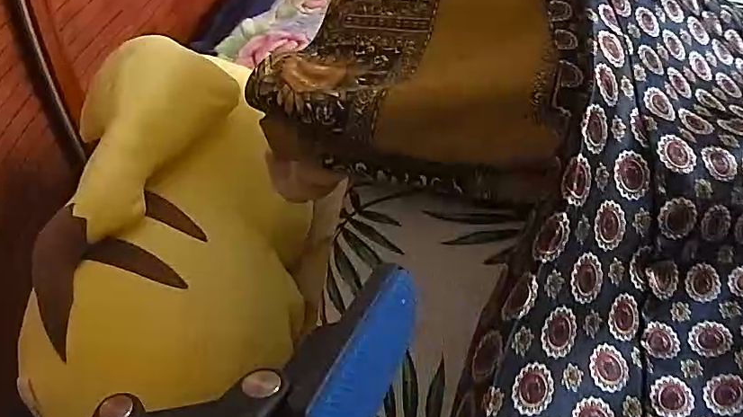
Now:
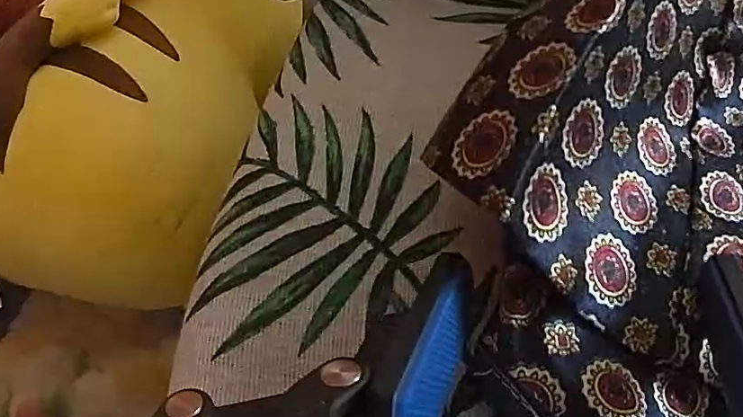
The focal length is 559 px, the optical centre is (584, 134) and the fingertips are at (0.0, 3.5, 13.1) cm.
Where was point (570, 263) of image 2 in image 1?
out of view
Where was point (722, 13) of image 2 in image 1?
[649, 231]
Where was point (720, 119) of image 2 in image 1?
[667, 318]
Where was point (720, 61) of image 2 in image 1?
[660, 269]
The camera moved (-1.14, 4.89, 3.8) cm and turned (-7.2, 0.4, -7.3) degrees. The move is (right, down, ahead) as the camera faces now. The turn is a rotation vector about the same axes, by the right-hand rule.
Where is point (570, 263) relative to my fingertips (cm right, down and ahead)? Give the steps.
Same point in image 1: out of view, so can't triangulate
Depth by eye ~ 11.0 cm
Right of the camera = (x - centre x) * depth / focal length = (570 - 584) * 11.0 / 559 = -0.3 cm
Down from the camera = (y - centre y) * depth / focal length = (263 - 134) * 11.0 / 559 = 2.5 cm
Offset = (right, down, depth) - fingertips = (-0.3, 2.5, 11.0) - (0.0, 3.5, 13.1) = (-0.3, -1.0, -2.1) cm
Between the fingers? maybe
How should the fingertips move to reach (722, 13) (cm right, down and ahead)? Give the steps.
Same point in image 1: (649, 231)
Lens distortion: small
With the camera's turn undone = (649, 231) rotated by (7.2, -0.4, 7.3) degrees = (636, 167)
Disparity in y = 167 - 13 = 154 px
Pixels from centre = 167 - 134 = 33 px
Depth = (focal length * move down - pixels from centre * move ahead) / disparity = (559 * 4.89 - 33 * 3.8) / 154 = (2733.51 - 125.4) / 154 = 2608.11 / 154 = 16.9 cm
Right of the camera ~ 4.3 cm
Down from the camera ~ -3.8 cm
Offset = (right, down, depth) - fingertips = (4.3, -3.8, 16.9) - (0.0, 3.5, 13.1) = (4.3, -7.3, 3.8) cm
Between the fingers? no
